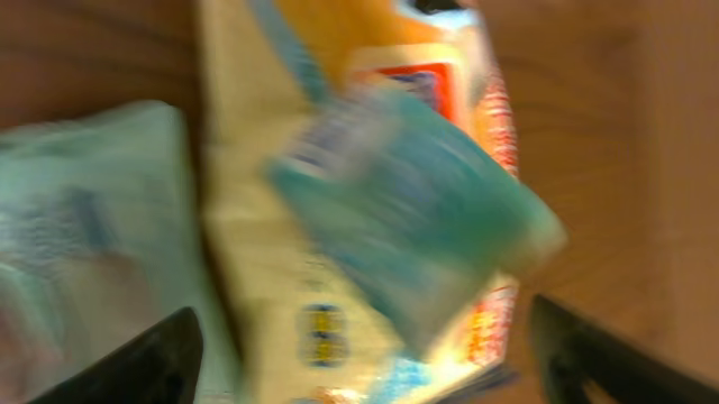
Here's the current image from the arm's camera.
Prompt: Pick the nearer of pixel (x=662, y=314) and pixel (x=434, y=31).
Response: pixel (x=434, y=31)

Prompt: How far into the scene is pixel (x=303, y=196), counting from the camera? (Unit: cm)
Response: 11.0 centimetres

Prompt: Distance from camera: which is greater, pixel (x=253, y=378) or pixel (x=515, y=364)?
Response: pixel (x=515, y=364)

Prompt: what depth is pixel (x=404, y=67) at
(Unit: cm)
Response: 12.2 centimetres

